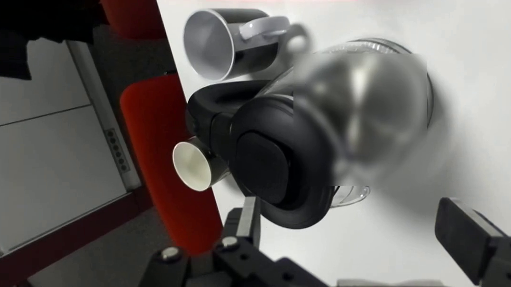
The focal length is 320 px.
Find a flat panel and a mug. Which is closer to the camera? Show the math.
Flat panel: at (262, 167), depth ≈ 25.6 cm
Mug: at (192, 166), depth ≈ 57.6 cm
Depths: 25.6 < 57.6
Closer: flat panel
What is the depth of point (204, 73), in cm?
43.5
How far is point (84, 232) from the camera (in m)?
1.93
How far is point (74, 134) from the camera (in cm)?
187.4
